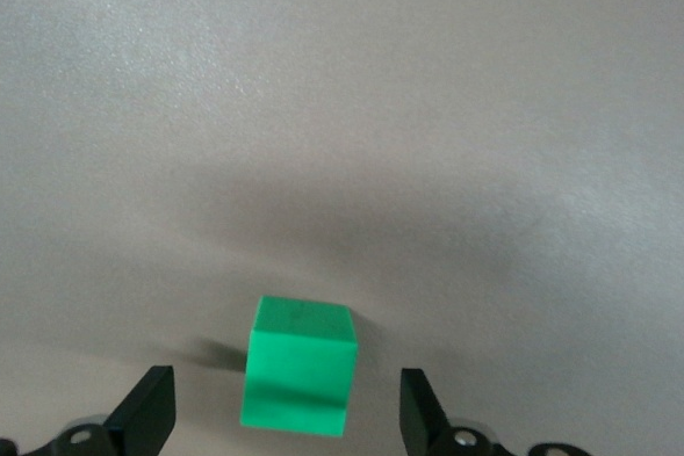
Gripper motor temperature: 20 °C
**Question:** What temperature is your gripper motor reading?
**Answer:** My gripper motor is reading 20 °C.

**Question:** How far is the green cube near 299,367 from the end effector fingertips? (Unit: cm) Round it. Digits only.
**Answer:** 4

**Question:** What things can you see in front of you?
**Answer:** A green cube, a plain greyish surface and two black gripper fingers

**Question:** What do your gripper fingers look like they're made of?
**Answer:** Black plastic or painted metal

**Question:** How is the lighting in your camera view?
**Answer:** The lighting is soft and uneven, with brighter patches near the upper left and right and shadows around the middle.

